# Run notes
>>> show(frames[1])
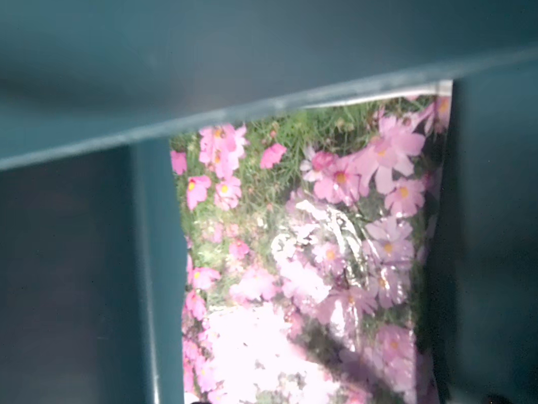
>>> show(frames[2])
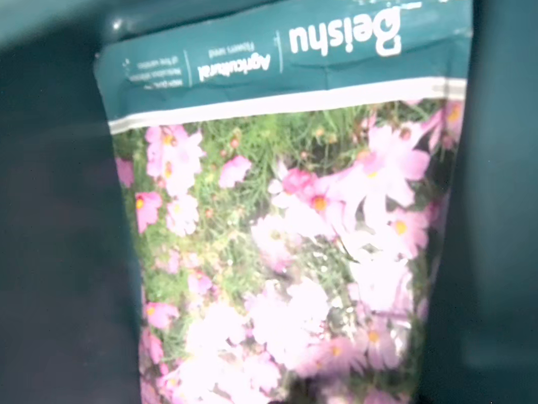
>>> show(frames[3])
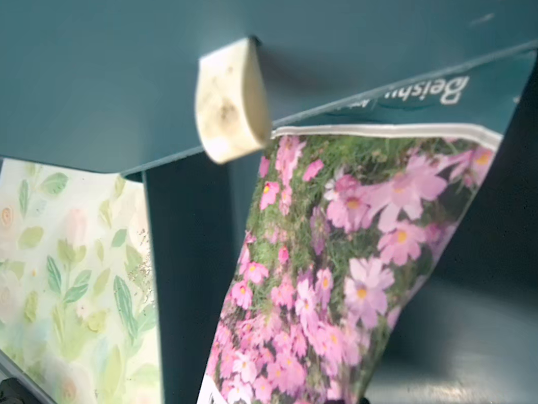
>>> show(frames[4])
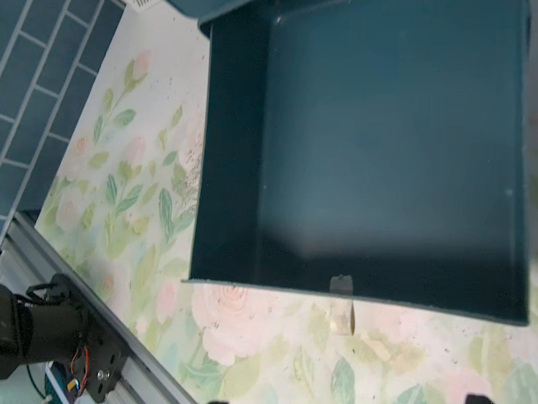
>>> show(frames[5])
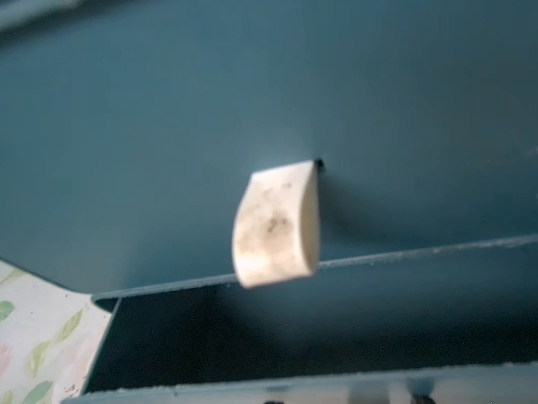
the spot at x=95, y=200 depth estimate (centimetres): 8.0
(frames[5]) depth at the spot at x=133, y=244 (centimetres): 9.7
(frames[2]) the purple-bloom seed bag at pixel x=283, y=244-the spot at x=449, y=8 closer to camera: spot at x=449, y=8
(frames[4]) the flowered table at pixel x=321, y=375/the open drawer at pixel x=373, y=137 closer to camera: open drawer
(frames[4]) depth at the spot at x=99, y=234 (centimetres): 54.3
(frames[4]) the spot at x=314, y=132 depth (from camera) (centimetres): 23.9
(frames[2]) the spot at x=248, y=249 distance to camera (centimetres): 9.3
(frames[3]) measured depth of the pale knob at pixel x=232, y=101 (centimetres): 7.0
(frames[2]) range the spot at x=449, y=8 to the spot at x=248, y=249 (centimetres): 6.9
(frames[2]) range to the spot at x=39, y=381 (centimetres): 10.7
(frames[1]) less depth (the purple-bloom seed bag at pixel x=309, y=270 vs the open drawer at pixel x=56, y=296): purple-bloom seed bag
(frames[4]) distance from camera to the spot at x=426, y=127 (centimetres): 19.2
